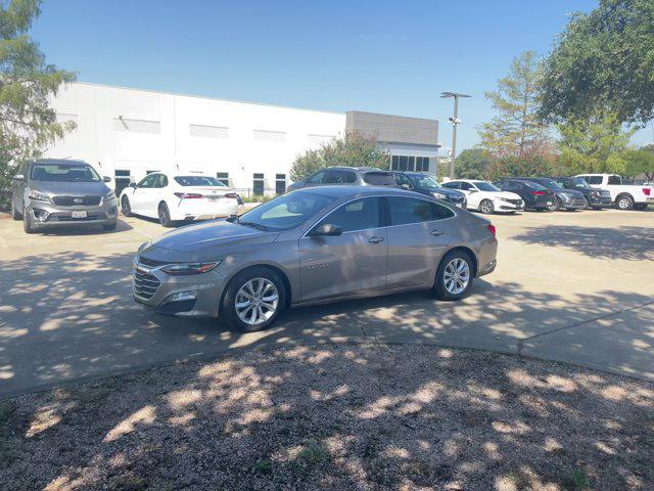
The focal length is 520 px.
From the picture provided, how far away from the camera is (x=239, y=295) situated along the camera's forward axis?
5430mm

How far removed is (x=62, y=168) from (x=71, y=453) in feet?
38.2

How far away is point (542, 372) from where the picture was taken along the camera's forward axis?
4684 mm

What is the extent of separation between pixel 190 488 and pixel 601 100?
38.8ft

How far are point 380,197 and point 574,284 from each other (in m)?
3.91

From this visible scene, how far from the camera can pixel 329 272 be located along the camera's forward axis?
5.92m

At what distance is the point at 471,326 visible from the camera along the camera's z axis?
597 centimetres

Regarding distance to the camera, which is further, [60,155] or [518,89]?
[518,89]

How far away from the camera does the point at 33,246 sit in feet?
35.2

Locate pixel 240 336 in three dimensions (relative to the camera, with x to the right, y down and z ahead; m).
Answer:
(-0.91, 0.96, 5.48)

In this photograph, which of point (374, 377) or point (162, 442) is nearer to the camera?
point (162, 442)

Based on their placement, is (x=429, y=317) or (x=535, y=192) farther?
(x=535, y=192)

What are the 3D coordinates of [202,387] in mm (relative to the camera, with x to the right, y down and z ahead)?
(-1014, 1156, 4223)

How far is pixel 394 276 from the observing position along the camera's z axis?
6.46 m

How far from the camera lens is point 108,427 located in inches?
142

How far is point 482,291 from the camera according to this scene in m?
7.76

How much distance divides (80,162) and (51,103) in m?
18.5

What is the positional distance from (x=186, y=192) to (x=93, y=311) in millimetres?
7821

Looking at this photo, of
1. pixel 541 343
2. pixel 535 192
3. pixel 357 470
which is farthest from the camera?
pixel 535 192

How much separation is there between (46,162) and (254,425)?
12.1 m

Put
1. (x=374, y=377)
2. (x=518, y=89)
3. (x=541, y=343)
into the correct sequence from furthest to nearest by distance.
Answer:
(x=518, y=89), (x=541, y=343), (x=374, y=377)

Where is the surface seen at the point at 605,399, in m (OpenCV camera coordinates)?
(2.26, 1.25, 4.19)

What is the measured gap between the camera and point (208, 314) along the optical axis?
5.30 m
